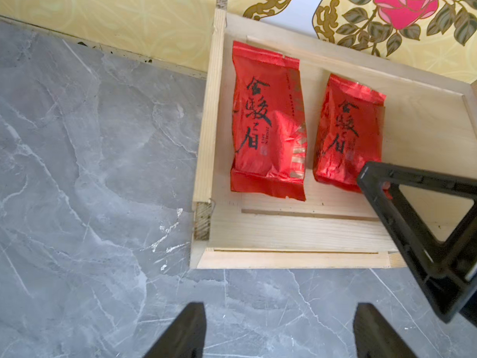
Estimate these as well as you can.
The red tea bag at [352, 114] closer than 11 inches to the fingertips? (yes/no)
=> Yes.
